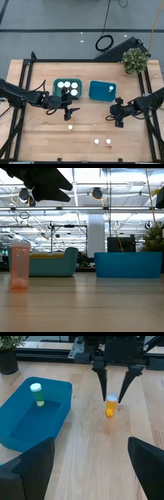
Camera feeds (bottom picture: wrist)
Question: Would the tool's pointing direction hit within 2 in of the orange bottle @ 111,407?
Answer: No.

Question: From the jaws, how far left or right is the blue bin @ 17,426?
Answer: Probably 6.3 in left.

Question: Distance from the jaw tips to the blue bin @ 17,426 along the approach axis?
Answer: 9.3 in forward.

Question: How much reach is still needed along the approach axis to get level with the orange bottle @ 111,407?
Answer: Around 9.6 in forward.

